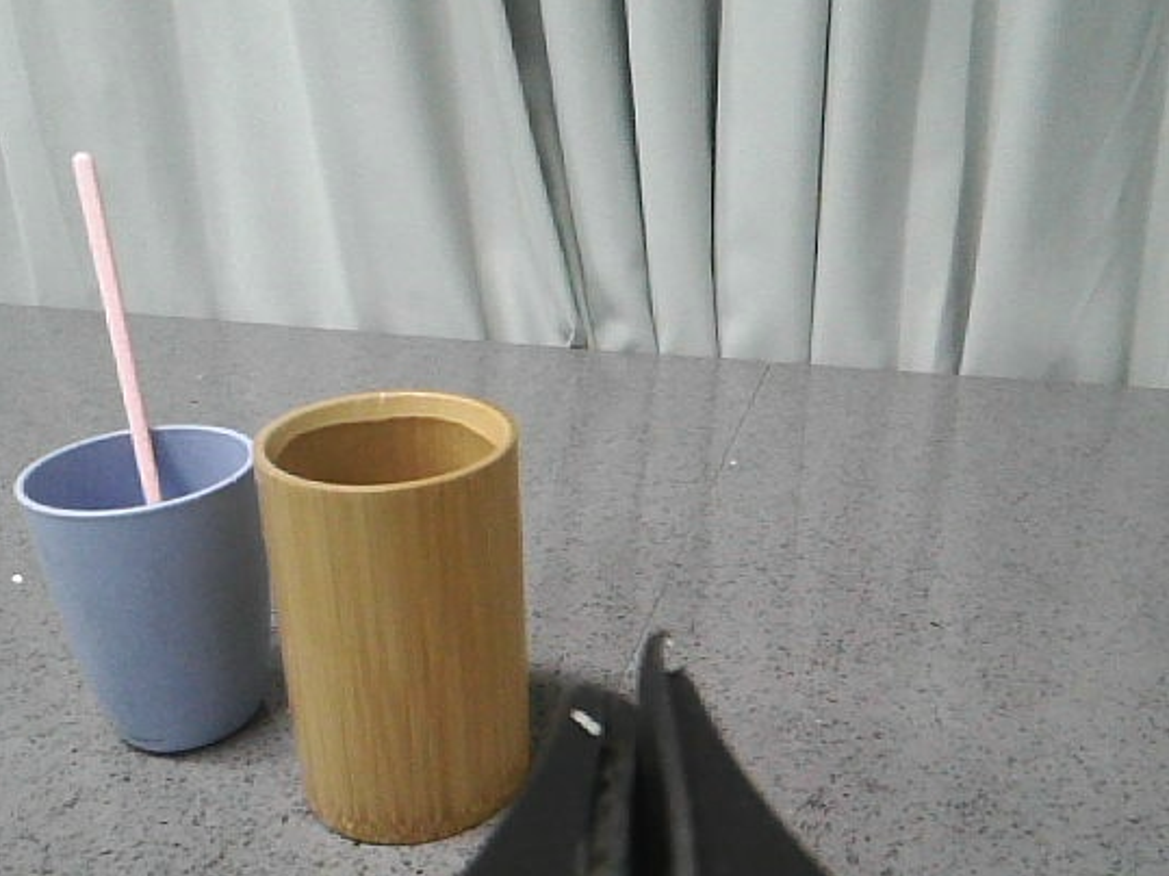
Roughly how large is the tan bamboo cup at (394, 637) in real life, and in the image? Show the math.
Actual span: about 15.1 cm
Edges: (384, 392), (403, 843)
Span in pixels = sqrt((403 - 384)^2 + (843 - 392)^2) = 451 px
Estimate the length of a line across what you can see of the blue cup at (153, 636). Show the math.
Actual span: about 11.9 cm
Edges: (129, 435), (168, 751)
Span in pixels = sqrt((168 - 129)^2 + (751 - 435)^2) = 318 px
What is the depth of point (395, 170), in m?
0.843
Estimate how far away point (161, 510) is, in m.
0.349
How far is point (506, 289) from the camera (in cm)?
87.2
